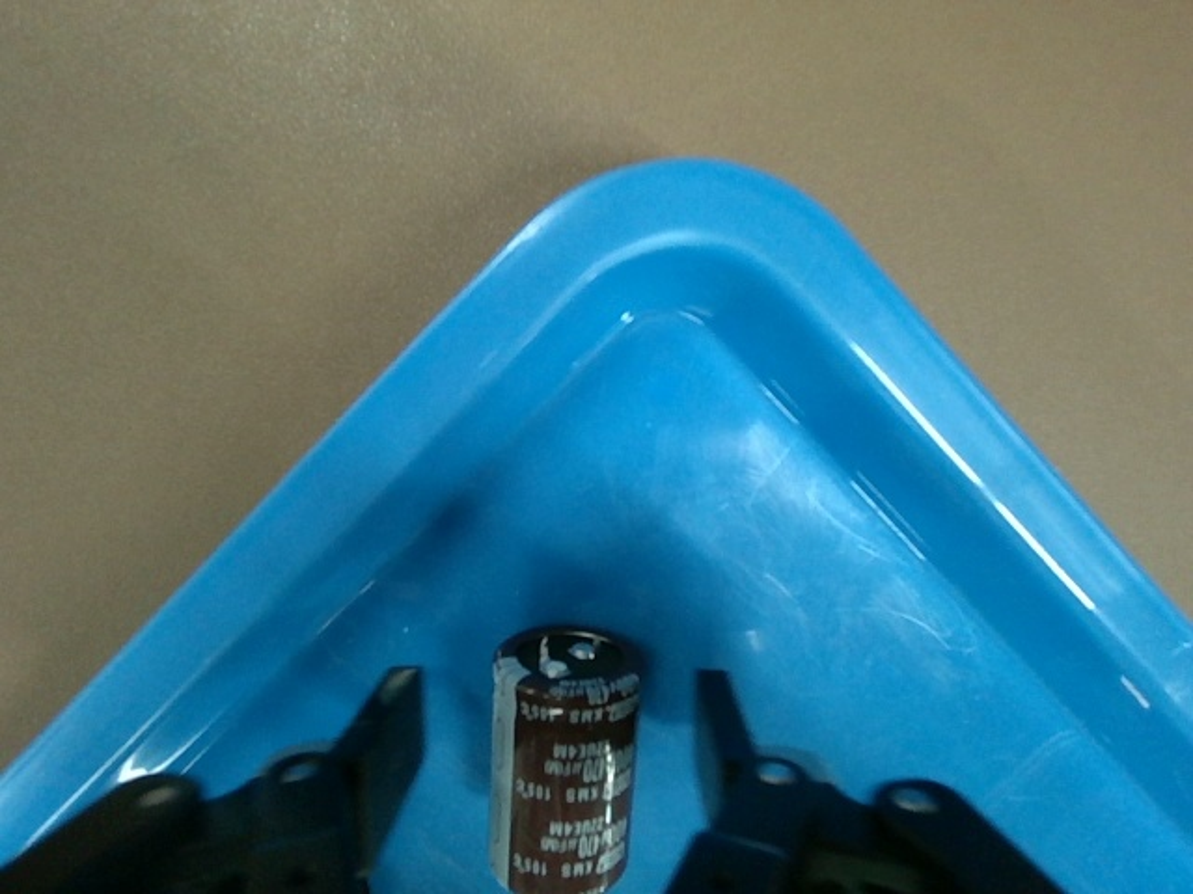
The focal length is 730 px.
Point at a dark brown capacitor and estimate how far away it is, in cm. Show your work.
Position in the image: (569, 764)
Opposite edges: (492, 758), (633, 762)
Size in pixels = √((633 − 492)² + (762 − 758)²) = 141 px
Real size ≈ 2.7 cm
Distance from the camera = focal length × real size / size in pixels = 730 × 2.7 / 141 = 14.0 cm
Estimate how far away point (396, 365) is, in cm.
11.7
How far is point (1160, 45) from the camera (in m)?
0.140
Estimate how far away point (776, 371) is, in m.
0.143
